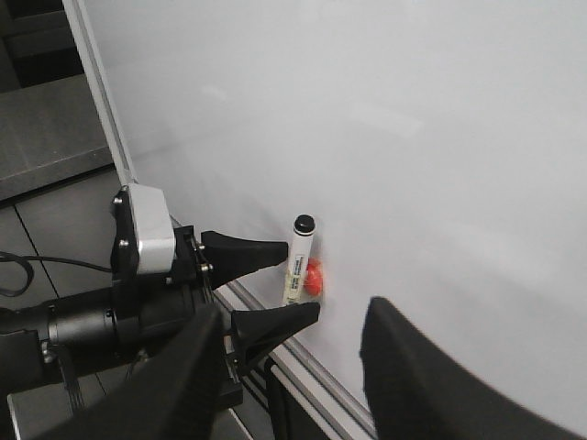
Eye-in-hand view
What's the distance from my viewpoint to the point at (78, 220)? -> Approx. 92.4 cm
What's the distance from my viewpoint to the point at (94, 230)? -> Approx. 95.2 cm
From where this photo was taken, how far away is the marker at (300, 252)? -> Approx. 32.6 cm
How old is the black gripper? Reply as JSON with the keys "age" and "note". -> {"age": null, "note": "The photo can't show how old the gripper is."}
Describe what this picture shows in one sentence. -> A black and white robot gripper has its two fingers around a white marker with a black cap, with a small red object behind it and a large white surface alongside.
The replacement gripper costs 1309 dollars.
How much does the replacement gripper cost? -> 1309 dollars
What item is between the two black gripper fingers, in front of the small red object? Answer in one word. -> Marker
